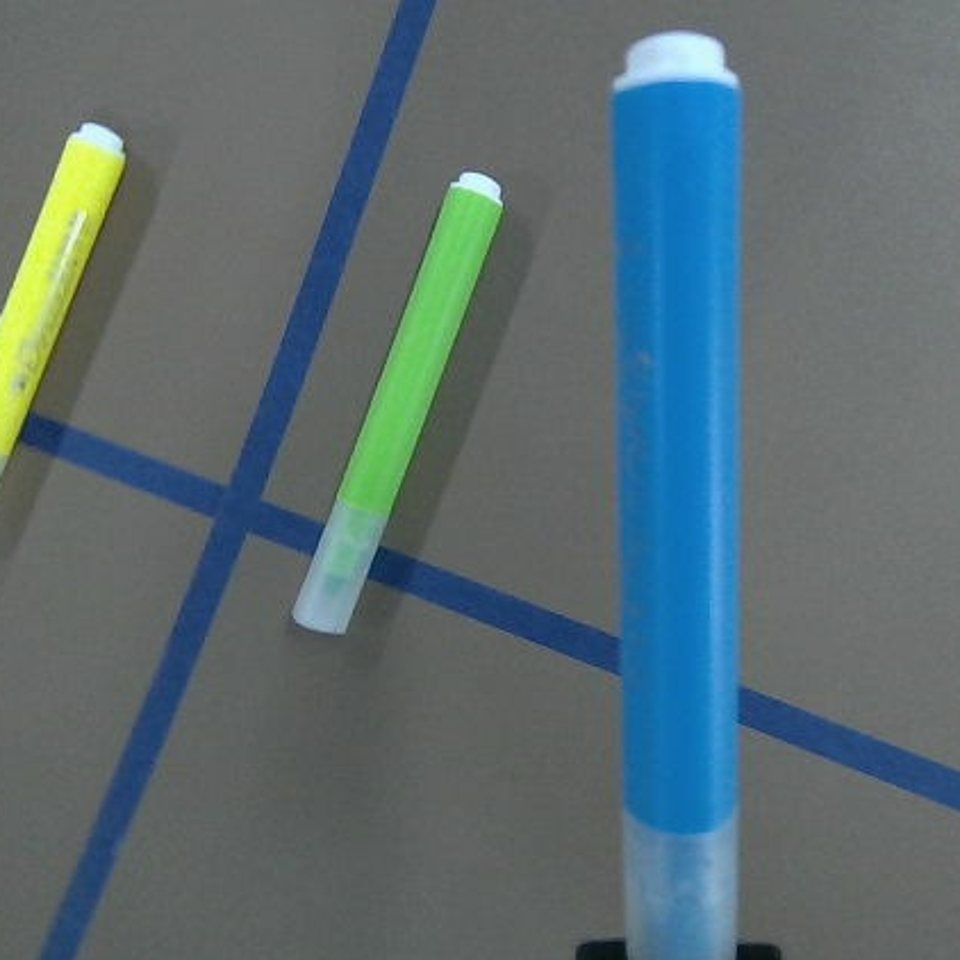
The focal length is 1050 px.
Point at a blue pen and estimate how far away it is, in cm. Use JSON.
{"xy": [674, 96], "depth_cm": 10.1}
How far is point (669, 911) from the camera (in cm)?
12.4
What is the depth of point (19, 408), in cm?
29.4
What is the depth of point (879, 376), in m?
0.29
